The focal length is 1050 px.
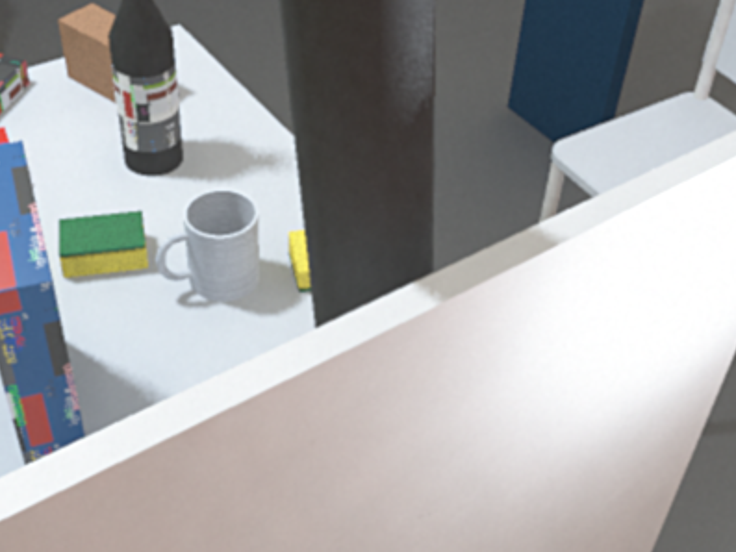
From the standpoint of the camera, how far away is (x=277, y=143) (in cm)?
139.1

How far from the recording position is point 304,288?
1193 millimetres

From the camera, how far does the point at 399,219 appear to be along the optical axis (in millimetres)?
588

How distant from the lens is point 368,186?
0.563 m

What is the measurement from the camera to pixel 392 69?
51.0 centimetres

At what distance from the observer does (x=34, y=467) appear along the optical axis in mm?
469

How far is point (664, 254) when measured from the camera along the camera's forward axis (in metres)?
0.679
